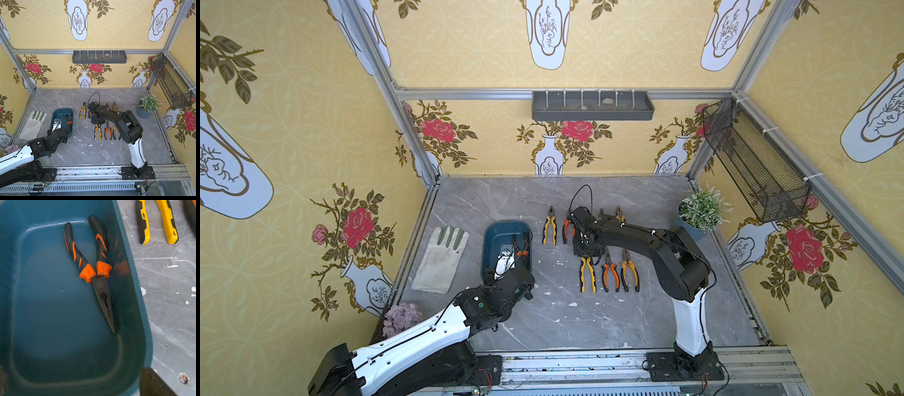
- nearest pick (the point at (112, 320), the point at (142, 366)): the point at (142, 366)
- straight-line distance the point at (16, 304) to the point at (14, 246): 8.5 cm
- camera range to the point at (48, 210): 26.2 cm
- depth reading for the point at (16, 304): 23.5 cm
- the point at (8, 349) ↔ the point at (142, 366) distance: 15.1 cm
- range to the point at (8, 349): 21.5 cm
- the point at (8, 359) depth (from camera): 21.1 cm
